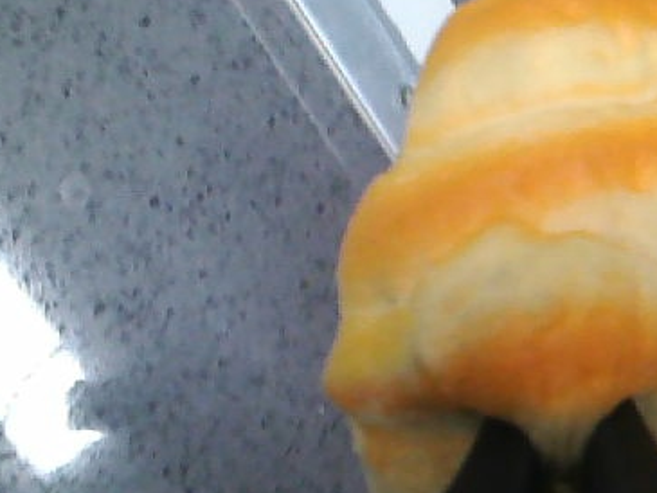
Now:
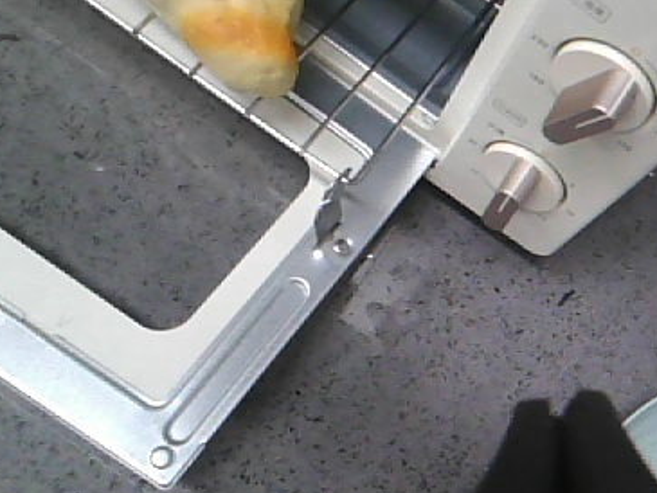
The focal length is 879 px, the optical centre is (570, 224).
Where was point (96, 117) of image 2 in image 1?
out of view
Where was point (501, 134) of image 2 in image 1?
out of view
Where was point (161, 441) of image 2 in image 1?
hidden
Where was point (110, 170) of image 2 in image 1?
out of view
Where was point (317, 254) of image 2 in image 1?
out of view
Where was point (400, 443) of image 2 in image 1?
out of view
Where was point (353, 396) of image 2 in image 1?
out of view
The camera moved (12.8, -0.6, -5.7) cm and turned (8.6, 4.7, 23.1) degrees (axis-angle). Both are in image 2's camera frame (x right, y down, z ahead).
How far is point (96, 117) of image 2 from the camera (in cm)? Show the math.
Match in image 1: out of view, so can't triangulate
Estimated depth ≈ 36.5 cm
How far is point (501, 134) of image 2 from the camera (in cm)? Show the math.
Match in image 1: out of view, so can't triangulate
Estimated depth ≈ 33.1 cm
